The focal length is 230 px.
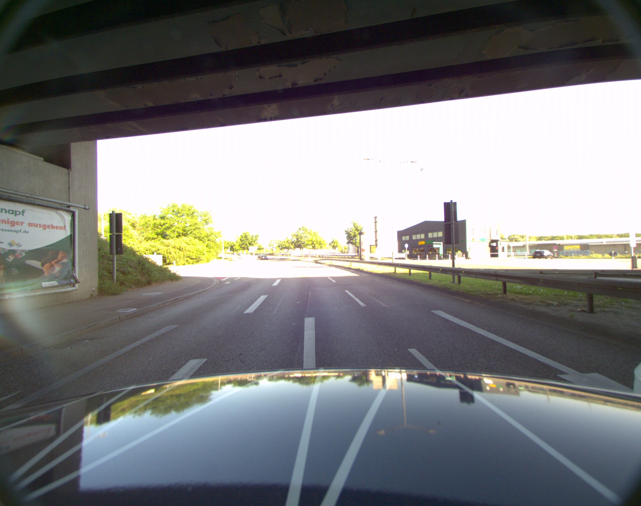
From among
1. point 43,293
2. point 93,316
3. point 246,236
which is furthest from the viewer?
point 246,236

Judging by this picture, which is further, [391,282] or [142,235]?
[142,235]

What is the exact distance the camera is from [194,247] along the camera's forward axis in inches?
1768

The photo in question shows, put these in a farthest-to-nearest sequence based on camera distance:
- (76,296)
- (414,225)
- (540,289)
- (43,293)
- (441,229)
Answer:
(414,225) → (441,229) → (76,296) → (43,293) → (540,289)

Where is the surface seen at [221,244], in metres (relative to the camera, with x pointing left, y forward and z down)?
(25.83, 57.84, -2.92)

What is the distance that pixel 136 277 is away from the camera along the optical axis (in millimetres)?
11574

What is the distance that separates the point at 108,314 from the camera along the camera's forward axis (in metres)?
6.52

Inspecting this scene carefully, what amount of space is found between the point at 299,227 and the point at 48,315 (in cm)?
5651

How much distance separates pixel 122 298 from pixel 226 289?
4.50 m

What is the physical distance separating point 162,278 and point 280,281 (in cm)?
674

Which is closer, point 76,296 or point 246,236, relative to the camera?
point 76,296

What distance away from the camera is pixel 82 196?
7.98 metres

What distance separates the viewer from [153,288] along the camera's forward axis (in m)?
11.5

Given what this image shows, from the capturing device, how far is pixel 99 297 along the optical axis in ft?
27.9

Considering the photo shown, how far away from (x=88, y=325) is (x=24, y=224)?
12.4ft

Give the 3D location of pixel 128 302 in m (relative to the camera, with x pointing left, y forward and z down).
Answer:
(7.05, 8.19, 1.70)

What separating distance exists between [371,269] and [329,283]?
25.1 feet

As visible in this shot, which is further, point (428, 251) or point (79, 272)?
point (428, 251)

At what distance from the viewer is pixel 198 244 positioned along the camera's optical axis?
4588 cm

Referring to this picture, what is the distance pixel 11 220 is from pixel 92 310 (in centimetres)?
308

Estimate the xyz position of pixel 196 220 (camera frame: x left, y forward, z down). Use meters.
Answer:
(28.70, 51.43, -7.97)

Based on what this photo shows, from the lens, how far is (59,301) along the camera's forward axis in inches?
285

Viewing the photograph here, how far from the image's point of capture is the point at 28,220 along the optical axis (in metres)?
6.44
